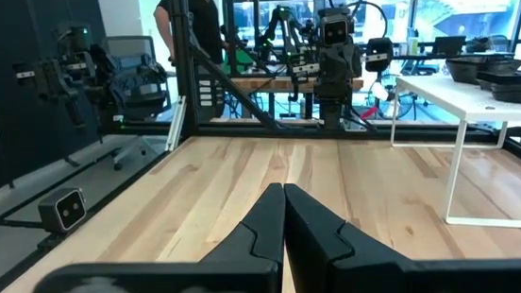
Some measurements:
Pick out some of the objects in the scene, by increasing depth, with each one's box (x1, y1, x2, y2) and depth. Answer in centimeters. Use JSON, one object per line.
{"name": "black camera", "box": [39, 188, 87, 233], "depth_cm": 39.1}
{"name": "black laptop", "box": [432, 36, 466, 56], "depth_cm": 409.6}

